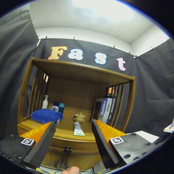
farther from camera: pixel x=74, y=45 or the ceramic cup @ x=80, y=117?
Pixel x=74, y=45, it's more distant.
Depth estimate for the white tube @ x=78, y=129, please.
Estimated at 39.9 cm.
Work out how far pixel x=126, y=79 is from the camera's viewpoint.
Somewhere near 42.5 cm.
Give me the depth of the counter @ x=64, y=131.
Maybe 35.8 cm.
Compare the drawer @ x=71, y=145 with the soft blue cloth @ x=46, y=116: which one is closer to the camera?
The closer one is the drawer.
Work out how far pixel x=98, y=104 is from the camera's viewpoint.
Somewhere near 55.6 cm.
